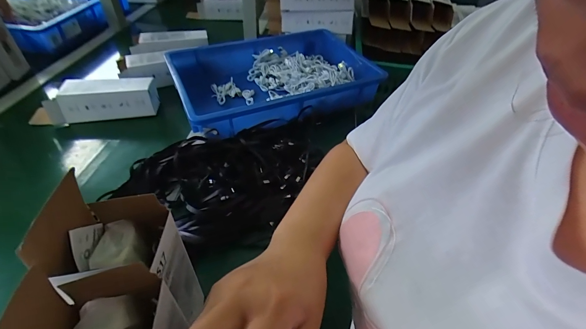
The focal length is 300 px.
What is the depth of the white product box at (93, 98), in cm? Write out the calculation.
Endpoints: (42, 105), (157, 92)
Actual span ≈ 24.2 cm
Span in pixels = √((157 − 42)² + (105 − 92)²) = 116 px
Depth = focal length × actual span ÷ span in pixels = 300 × 24.2 ÷ 116 = 62.6 cm
